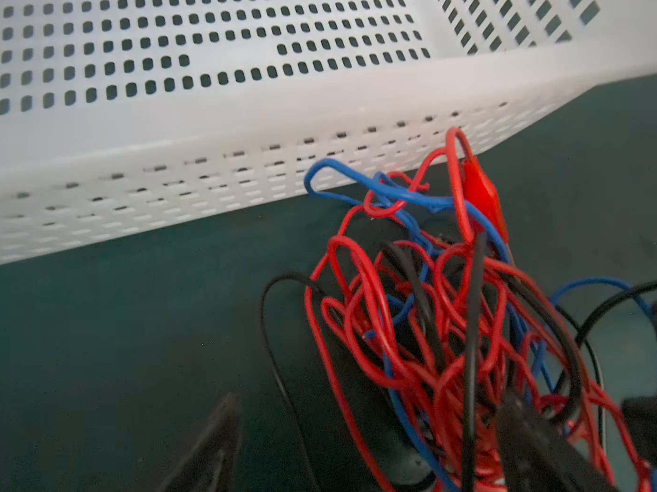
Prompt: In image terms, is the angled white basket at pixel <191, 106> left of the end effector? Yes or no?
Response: Yes.

